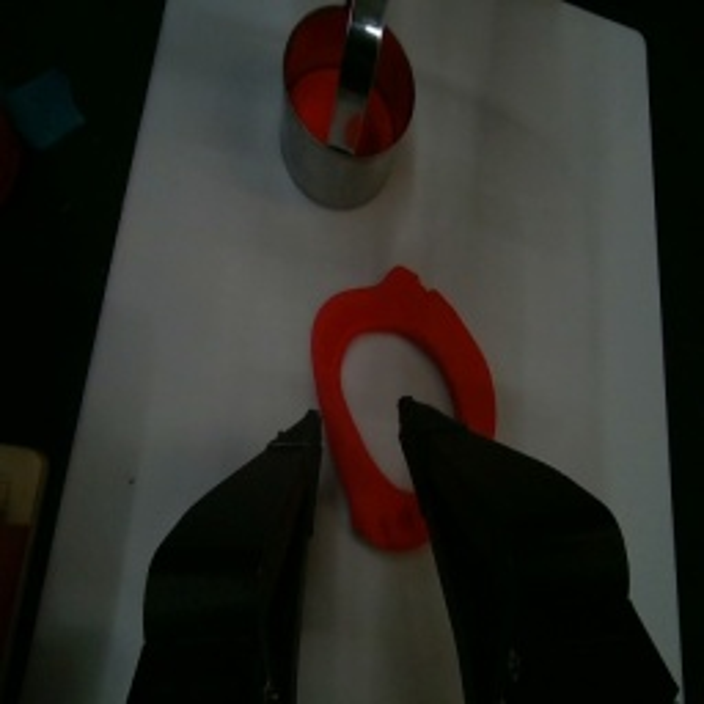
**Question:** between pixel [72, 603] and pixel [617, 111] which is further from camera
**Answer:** Pixel [617, 111].

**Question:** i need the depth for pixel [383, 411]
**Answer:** Approximately 17.3 cm.

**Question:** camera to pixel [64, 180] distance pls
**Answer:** Approximately 17.1 cm.

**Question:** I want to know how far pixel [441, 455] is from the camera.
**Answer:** Approximately 10.5 cm.

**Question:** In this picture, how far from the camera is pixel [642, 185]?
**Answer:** Approximately 22.5 cm.

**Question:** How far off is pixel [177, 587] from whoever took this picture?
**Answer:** Approximately 7.0 cm.

